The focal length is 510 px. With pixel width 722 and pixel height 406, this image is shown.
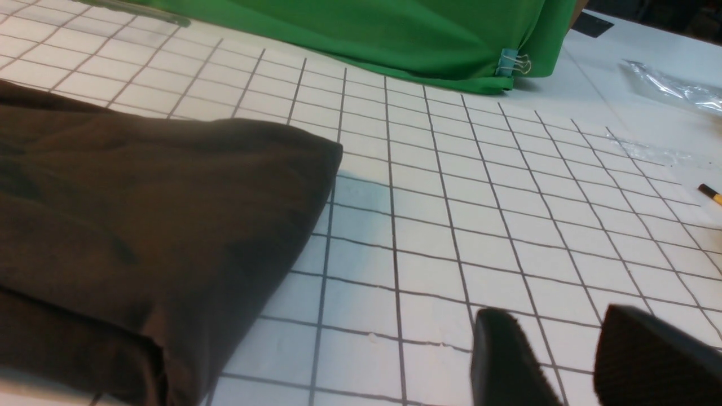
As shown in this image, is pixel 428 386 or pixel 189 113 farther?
pixel 189 113

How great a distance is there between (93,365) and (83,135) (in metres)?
0.184

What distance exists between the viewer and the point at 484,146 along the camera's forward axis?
52.1cm

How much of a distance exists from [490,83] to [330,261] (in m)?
0.394

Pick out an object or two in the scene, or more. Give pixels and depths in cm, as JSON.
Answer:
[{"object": "clip", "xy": [513, 62], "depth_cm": 63.2}]

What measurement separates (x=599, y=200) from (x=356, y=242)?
25.8cm

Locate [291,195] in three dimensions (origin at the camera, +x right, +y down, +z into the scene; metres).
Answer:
(-0.050, -0.010, 0.317)

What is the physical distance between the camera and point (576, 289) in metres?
0.367

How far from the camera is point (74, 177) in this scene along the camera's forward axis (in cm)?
29.2

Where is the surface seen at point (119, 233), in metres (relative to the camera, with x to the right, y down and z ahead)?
(-0.124, 0.011, 0.253)

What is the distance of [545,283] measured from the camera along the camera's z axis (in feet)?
1.193

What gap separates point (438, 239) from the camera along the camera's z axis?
37.9cm

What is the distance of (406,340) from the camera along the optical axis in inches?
11.58

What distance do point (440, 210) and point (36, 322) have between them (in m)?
0.281

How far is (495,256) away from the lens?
1.237ft

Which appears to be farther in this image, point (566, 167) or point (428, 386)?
point (566, 167)

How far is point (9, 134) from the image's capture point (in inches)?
12.78

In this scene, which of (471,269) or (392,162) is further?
(392,162)
